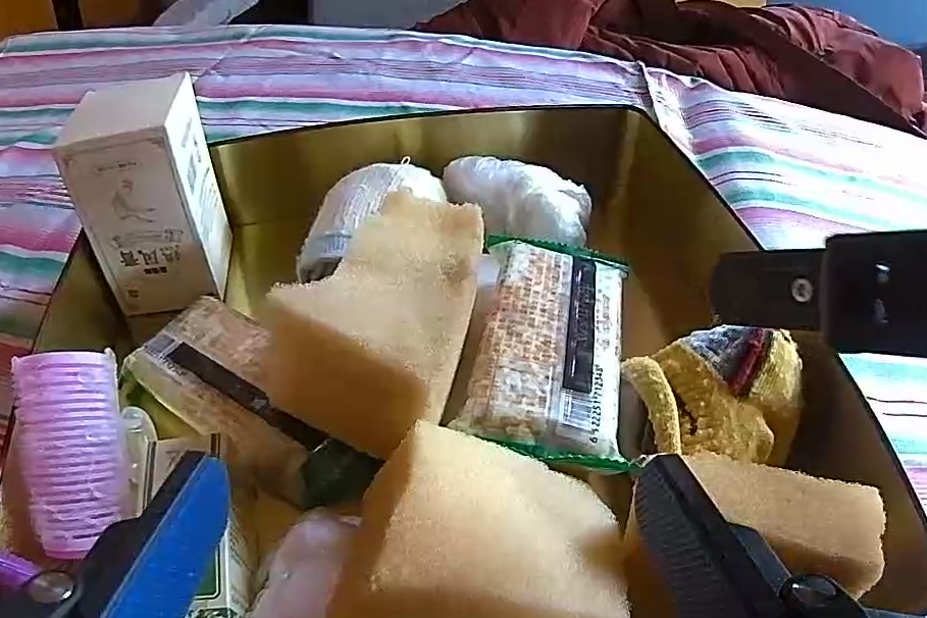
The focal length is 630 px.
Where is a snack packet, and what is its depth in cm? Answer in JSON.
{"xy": [552, 355], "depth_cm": 20.3}
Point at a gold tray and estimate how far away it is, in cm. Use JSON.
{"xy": [669, 176], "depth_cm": 28.5}
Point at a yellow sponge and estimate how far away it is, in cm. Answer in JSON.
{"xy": [485, 569], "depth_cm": 12.6}
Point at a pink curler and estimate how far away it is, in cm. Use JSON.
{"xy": [67, 452], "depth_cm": 16.0}
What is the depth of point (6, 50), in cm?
56.0
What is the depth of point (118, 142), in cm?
21.3
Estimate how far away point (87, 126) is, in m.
0.217
